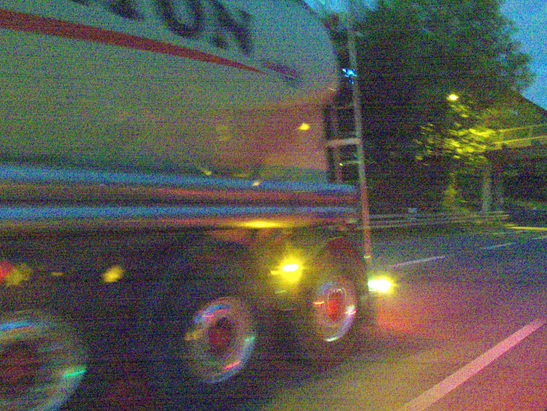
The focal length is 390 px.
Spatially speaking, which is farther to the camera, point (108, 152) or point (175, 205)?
point (175, 205)

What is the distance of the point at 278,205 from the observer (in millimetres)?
3309

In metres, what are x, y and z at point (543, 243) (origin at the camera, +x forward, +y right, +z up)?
(15.13, 10.02, -1.37)

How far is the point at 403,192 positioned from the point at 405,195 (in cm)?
26

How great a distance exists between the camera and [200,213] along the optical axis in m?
2.67

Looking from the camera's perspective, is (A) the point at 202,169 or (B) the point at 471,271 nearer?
(A) the point at 202,169

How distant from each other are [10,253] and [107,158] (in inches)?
32.6

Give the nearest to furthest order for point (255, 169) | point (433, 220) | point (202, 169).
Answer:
1. point (202, 169)
2. point (255, 169)
3. point (433, 220)

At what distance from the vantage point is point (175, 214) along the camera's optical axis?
8.26 feet

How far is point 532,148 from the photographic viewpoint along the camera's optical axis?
93.5ft

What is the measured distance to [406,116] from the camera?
18278 mm

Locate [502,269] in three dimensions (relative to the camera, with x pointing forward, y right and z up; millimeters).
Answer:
(9237, 5203, -1396)

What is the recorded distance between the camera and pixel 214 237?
10.6ft

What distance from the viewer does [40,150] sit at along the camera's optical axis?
6.96ft

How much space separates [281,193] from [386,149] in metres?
18.8

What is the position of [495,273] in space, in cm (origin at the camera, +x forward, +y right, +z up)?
(862, 471, -140)

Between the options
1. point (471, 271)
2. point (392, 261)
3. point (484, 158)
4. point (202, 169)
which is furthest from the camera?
point (484, 158)

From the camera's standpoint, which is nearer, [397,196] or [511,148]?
[397,196]

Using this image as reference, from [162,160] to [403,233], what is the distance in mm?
16431

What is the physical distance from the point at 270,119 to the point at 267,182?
1.95 ft

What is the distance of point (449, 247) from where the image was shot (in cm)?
1395

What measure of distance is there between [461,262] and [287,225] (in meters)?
8.06

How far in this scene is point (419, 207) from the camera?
2377 cm
